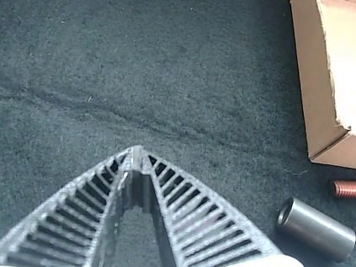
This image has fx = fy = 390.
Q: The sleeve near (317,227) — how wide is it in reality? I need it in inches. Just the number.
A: 0.6
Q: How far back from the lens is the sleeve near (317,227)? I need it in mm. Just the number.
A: 166
